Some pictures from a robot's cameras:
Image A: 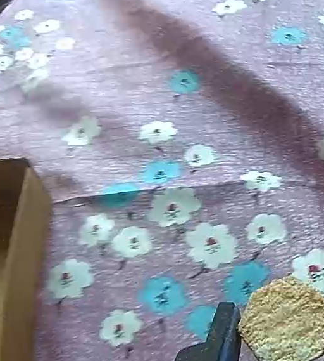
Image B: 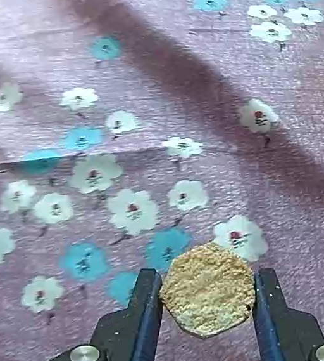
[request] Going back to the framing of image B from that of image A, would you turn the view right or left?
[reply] Right.
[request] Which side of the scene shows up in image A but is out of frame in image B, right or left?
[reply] Left.
